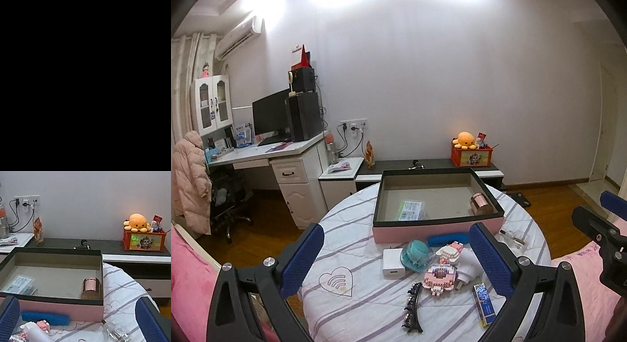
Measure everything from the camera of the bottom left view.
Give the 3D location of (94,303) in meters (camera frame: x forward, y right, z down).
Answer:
(0.345, 0.018, 0.091)

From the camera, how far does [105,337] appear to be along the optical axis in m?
0.324

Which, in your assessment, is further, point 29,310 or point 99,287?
point 99,287

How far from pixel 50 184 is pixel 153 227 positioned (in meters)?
0.931

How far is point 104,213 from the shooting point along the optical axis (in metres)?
1.498

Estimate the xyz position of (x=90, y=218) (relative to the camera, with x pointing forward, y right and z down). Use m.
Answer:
(1.523, 0.041, -0.319)

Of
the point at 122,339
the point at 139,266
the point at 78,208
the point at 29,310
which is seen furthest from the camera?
the point at 78,208

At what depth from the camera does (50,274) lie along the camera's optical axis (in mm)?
517

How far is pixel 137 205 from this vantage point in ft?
4.747

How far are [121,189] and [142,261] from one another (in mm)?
608

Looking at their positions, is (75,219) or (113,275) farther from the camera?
(75,219)

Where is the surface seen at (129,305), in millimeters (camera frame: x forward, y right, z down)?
(404, 102, 114)

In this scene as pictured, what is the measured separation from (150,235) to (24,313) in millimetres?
1188

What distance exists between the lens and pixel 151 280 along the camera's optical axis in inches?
50.56

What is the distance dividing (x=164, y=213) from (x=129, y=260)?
0.581m

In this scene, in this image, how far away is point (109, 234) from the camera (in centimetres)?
157.4

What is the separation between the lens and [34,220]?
1556 mm

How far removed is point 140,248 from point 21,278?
44.24 inches

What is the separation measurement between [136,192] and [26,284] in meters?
1.278

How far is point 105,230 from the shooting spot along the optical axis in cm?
156.2

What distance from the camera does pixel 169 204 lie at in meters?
1.414

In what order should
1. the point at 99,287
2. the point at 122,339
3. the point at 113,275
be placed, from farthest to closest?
the point at 113,275, the point at 99,287, the point at 122,339

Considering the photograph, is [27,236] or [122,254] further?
[27,236]
